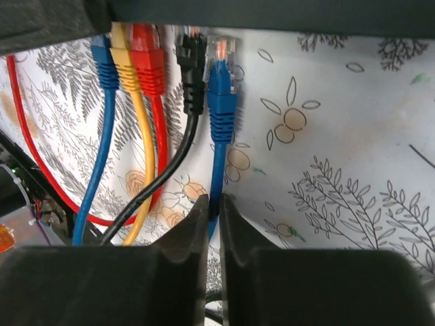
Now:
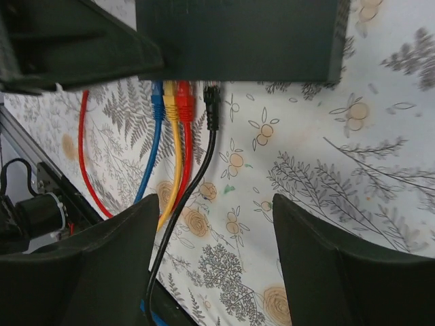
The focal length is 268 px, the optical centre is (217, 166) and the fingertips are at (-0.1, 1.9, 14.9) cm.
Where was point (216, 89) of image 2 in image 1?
[200, 40]
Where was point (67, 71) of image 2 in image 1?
out of view
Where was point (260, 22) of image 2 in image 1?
out of view
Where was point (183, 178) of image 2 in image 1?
[158, 170]
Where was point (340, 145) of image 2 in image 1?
out of view
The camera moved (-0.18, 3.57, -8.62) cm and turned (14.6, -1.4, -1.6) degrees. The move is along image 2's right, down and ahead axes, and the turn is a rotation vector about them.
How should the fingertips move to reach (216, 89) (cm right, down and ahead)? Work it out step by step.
In image 1: (200, 40)
Lens distortion: small
With the camera's turn undone = (200, 40) rotated by (-14.6, 1.4, 1.6) degrees = (210, 116)
Parallax in y = 116 - 89 = 27 px
Pixels from centre = 116 - 166 = -50 px
Depth = (focal length · move down - pixels from centre · move ahead) / parallax = (268 · 3.57 - (-50) · (-8.62)) / 27 = (956.76 - 431) / 27 = 525.76 / 27 = 19.5 cm
Right of the camera = (x - centre x) · depth / focal length = (216 - 217) · 19.5 / 268 = -0.1 cm
Down from the camera = (y - centre y) · depth / focal length = (89 - 166) · 19.5 / 268 = -5.6 cm
From the fingertips = (right, down, depth) - fingertips = (-0.1, -5.6, 19.5) - (-0.1, 1.9, 14.9) = (0.0, -7.5, 4.6) cm
If I closed now, would that point be between the fingertips? no
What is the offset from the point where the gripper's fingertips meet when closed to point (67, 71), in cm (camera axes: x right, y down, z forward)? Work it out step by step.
In image 1: out of view, so can't triangulate
Depth ≈ 16.1 cm
Right of the camera = (x - centre x) · depth / focal length = (67 - 217) · 16.1 / 268 = -9.0 cm
Down from the camera = (y - centre y) · depth / focal length = (71 - 166) · 16.1 / 268 = -5.7 cm
From the fingertips = (right, down, depth) - fingertips = (-9.0, -5.7, 16.1) - (-0.1, 1.9, 14.9) = (-8.9, -7.6, 1.2) cm
If I closed now, would that point be between the fingertips? no
